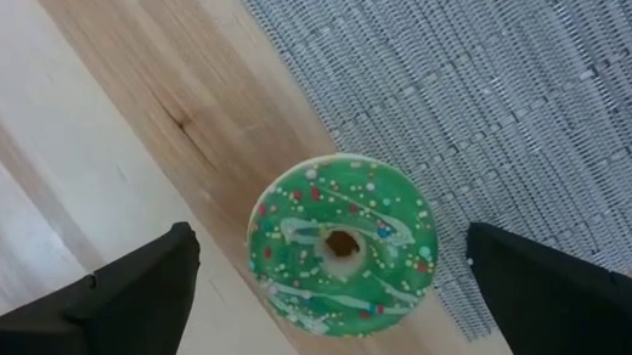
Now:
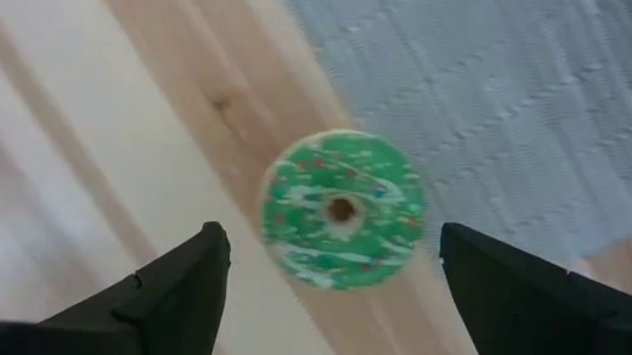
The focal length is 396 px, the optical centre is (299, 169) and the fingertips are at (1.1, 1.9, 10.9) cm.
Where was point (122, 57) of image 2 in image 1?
[72, 78]
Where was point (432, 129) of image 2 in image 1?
[422, 141]
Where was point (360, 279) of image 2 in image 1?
[358, 326]
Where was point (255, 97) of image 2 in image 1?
[221, 114]
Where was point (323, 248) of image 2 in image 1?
[318, 289]
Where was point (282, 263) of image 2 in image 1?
[269, 302]
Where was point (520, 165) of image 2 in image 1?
[530, 179]
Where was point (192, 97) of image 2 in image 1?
[152, 118]
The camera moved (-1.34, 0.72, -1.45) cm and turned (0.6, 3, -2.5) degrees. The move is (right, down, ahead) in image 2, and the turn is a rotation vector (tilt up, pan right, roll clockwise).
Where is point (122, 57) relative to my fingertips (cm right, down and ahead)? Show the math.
Match in image 1: (72, 78)
Lens distortion: small
With the camera's turn undone = (72, 78) rotated by (-0.6, -3, 2.5) degrees = (48, 69)
Parallax in x = 48 − 122 = -74 px
Pixels from centre = 48 − 299 = -251 px
Depth = (focal length × move right − pixels from centre × move ahead) ÷ parallax = (396 × (-1.34) − (-251) × (-1.45)) ÷ (-74) = (-530.64 − 363.95) ÷ (-74) = -894.59 ÷ (-74) = 12.1 cm
Right of the camera = (x − centre x) × depth ÷ focal length = (122 − 299) × 12.1 ÷ 396 = -5.4 cm
Down from the camera = (y − centre y) × depth ÷ focal length = (57 − 169) × 12.1 ÷ 396 = -3.4 cm
Offset = (right, down, depth) − fingertips = (-5.4, -3.4, 12.1) − (1.1, 1.9, 10.9) = (-6.5, -5.3, 1.2) cm
Between the fingers? no
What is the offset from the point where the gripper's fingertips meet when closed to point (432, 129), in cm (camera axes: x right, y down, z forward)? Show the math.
Match in image 1: (422, 141)
Lens distortion: small
With the camera's turn undone = (422, 141) rotated by (-0.6, -3, 2.5) degrees = (401, 150)
Parallax in x = 401 − 432 = -31 px
Pixels from centre = 401 − 299 = 102 px
Depth = (focal length × move right − pixels from centre × move ahead) ÷ parallax = (396 × (-1.34) − 102 × (-1.45)) ÷ (-31) = (-530.64 − (-147.9)) ÷ (-31) = -382.74 ÷ (-31) = 12.3 cm
Right of the camera = (x − centre x) × depth ÷ focal length = (432 − 299) × 12.3 ÷ 396 = 4.1 cm
Down from the camera = (y − centre y) × depth ÷ focal length = (129 − 169) × 12.3 ÷ 396 = -1.2 cm
Offset = (right, down, depth) − fingertips = (4.1, -1.2, 12.3) − (1.1, 1.9, 10.9) = (3.0, -3.1, 1.4) cm
Between the fingers? no
